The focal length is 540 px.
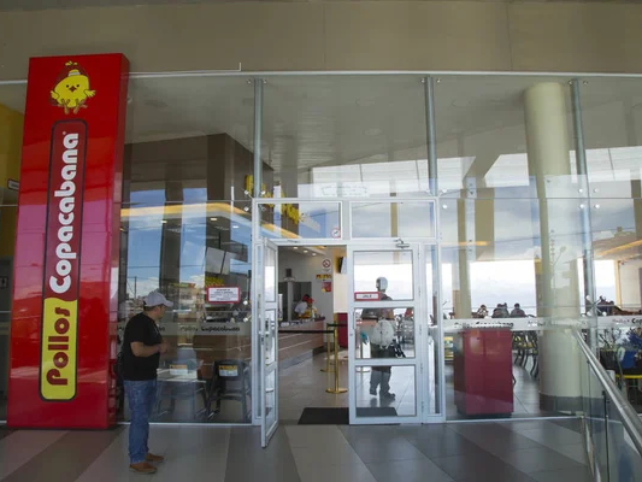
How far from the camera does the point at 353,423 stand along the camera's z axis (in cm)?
585

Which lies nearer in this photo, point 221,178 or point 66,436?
point 66,436

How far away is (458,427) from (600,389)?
2537 mm

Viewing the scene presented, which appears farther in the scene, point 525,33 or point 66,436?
point 525,33

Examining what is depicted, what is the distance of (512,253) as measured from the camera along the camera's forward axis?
6383mm

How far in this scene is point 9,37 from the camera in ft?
21.3

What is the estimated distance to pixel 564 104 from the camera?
6.66m

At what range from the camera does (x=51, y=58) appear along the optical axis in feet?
20.5

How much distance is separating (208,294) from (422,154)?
3.10 meters

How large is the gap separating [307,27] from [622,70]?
12.5ft

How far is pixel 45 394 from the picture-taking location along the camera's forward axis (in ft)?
18.7

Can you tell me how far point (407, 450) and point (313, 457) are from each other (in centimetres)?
88

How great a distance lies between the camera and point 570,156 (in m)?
6.59

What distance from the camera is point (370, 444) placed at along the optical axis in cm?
514

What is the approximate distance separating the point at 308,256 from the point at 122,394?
38.0 feet

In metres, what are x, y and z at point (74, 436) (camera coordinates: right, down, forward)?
(-2.48, 1.96, 5.42)

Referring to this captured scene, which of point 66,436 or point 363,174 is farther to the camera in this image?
point 363,174

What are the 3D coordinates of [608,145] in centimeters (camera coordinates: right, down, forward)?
(373, -124, 691)

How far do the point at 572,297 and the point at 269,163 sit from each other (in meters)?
3.94

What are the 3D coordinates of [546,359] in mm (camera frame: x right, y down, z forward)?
(2617, 1378, 6212)

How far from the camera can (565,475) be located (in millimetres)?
4200
